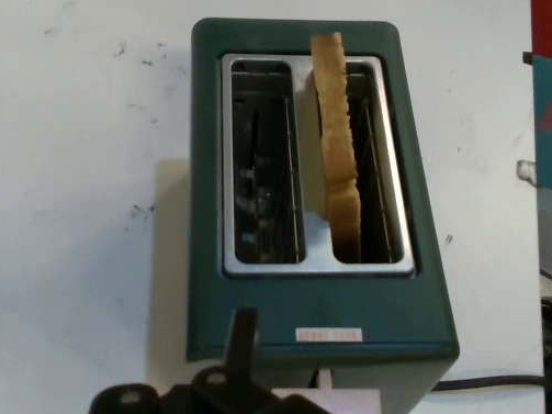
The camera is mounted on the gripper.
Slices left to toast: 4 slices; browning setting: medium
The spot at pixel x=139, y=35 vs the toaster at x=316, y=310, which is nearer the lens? The toaster at x=316, y=310.
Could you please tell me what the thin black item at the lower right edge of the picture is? It looks like a black power cord lying on the white surface.
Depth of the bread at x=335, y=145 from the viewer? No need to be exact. Roughly 300 millimeters.
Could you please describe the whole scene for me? A dark green toaster with two slots sits on a white, slightly marked surface. A slice of bread is sticking up out of the right slot, while the left slot looks empty. Part of a black gripper shows at the bottom of the picture.
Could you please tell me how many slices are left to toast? 4 slices
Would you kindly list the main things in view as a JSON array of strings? ["toaster", "slice of bread", "power cord", "white tabletop", "black gripper"]
